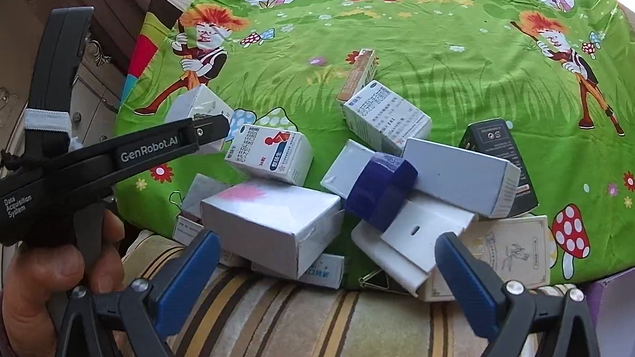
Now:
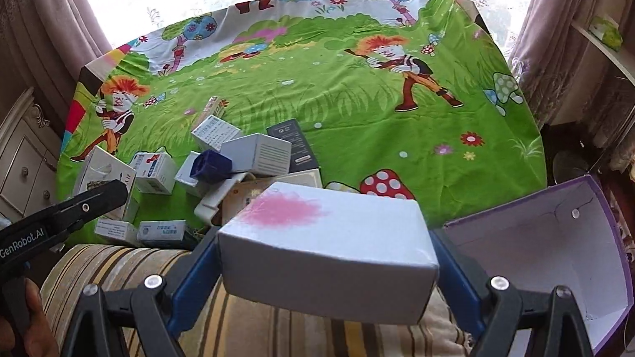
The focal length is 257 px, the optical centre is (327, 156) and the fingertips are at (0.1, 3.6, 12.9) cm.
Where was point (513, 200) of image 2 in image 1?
out of view
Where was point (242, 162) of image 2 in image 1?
[466, 193]
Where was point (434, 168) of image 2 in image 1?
[606, 211]
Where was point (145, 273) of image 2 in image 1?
[292, 347]
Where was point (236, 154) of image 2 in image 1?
[450, 175]
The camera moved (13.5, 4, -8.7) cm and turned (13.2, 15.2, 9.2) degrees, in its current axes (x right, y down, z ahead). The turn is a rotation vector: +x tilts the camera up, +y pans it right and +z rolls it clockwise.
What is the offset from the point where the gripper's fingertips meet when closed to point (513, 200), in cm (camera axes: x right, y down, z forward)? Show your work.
Match in image 1: out of view, so can't triangulate
Depth ≈ 24.2 cm
Right of the camera ≈ 22.0 cm
Down from the camera ≈ 5.3 cm
Offset = (right, down, depth) - fingertips = (22.0, 5.3, 24.2) - (0.1, 3.6, 12.9) = (21.9, 1.7, 11.3) cm
Between the fingers? no
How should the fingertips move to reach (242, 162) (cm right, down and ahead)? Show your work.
Match in image 1: (466, 193)
Lens distortion: too large to triangulate
Depth ≈ 23.8 cm
Right of the camera ≈ -8.2 cm
Down from the camera ≈ 0.6 cm
Offset = (right, down, depth) - fingertips = (-8.2, 0.6, 23.8) - (0.1, 3.6, 12.9) = (-8.3, -3.0, 10.9) cm
Between the fingers? no
